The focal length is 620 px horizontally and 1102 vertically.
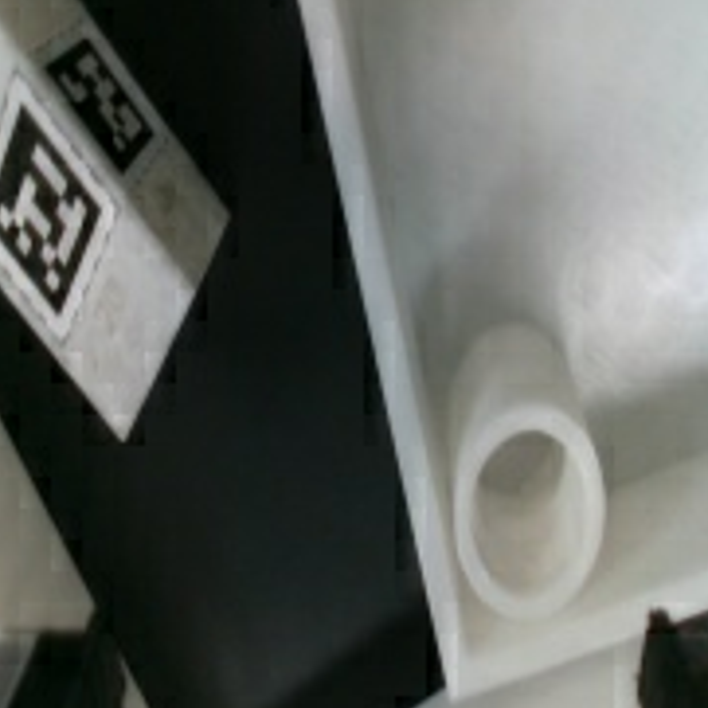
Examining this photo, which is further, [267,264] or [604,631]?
[267,264]

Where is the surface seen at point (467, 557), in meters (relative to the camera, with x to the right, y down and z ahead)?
(0.026, 0.026, 0.143)

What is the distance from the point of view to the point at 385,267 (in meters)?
0.127

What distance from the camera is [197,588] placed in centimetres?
18.8

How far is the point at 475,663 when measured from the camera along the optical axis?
0.149 meters

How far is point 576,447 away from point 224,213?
3.56 inches

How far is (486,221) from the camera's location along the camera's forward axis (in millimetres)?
151

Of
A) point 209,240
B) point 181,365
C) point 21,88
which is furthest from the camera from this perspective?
point 181,365

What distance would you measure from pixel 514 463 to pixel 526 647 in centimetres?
2.9

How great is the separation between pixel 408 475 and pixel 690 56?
0.265 ft

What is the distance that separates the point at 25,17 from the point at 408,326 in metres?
0.091

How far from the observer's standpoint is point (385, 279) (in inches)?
5.02

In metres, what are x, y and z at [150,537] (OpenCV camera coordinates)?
(-0.061, 0.031, 0.185)

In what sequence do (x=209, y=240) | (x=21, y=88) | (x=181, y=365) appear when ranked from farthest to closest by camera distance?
(x=181, y=365)
(x=209, y=240)
(x=21, y=88)

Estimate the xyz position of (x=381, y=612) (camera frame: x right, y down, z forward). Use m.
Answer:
(0.008, 0.043, 0.184)

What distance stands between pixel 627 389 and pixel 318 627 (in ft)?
0.310

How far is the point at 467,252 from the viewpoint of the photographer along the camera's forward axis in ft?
0.503

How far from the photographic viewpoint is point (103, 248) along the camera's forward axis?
0.439 ft

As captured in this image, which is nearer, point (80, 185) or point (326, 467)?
point (80, 185)

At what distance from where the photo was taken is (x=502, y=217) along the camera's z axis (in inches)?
5.92

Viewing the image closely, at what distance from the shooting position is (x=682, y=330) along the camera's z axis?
6.00 inches
